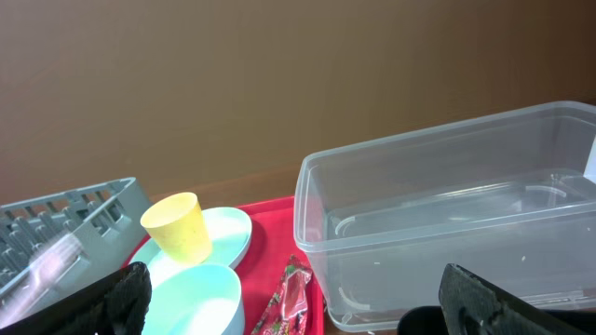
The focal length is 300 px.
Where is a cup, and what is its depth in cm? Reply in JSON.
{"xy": [172, 222], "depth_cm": 36.6}
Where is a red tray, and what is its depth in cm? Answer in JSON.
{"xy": [259, 269], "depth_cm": 37.7}
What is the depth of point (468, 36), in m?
0.513
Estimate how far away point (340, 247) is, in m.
0.238
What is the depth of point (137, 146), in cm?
64.9
